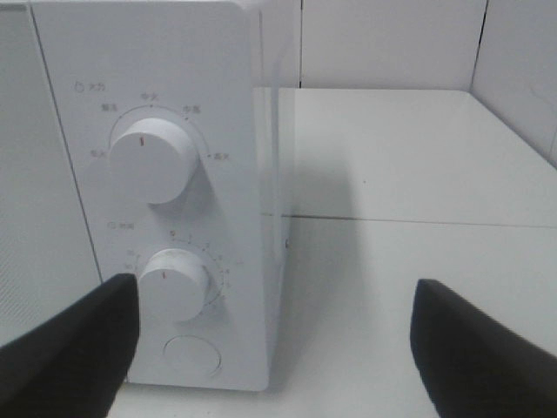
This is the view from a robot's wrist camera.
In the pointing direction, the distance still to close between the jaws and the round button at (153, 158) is 3.3 inches.
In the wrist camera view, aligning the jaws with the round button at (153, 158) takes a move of 2.1 inches to the left and 0.7 inches up.
